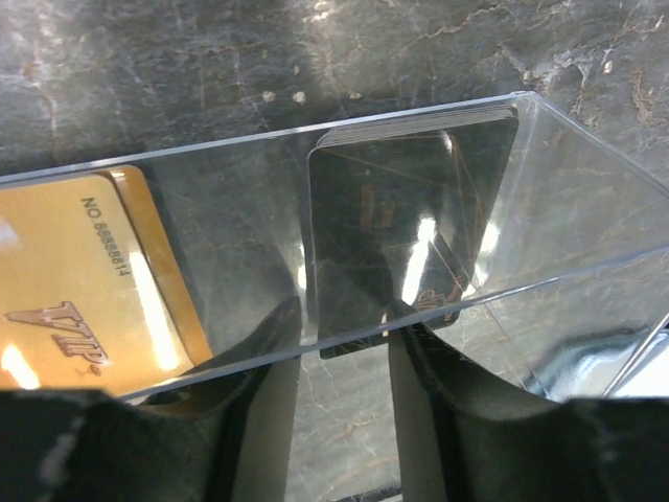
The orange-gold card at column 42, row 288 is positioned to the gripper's left.
